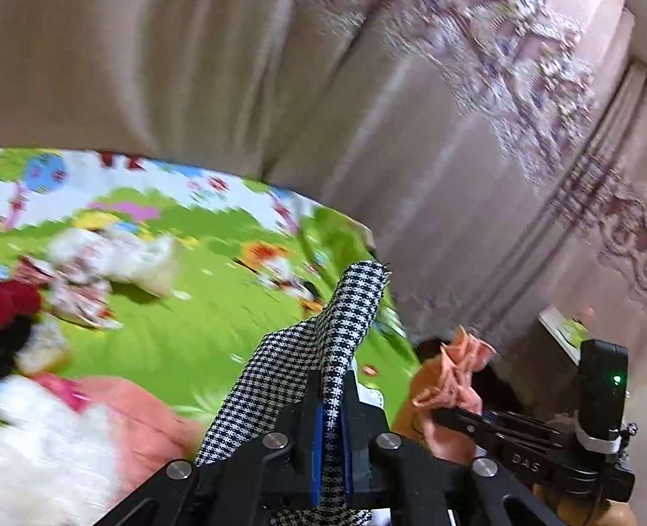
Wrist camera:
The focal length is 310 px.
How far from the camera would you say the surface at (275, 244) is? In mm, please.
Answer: 655
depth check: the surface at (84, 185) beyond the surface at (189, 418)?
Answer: yes
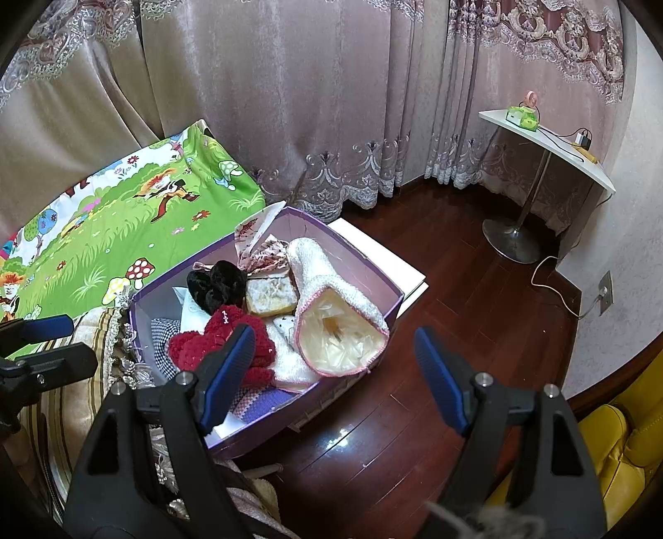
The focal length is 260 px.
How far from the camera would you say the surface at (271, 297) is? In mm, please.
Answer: 323
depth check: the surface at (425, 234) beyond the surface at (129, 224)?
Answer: yes
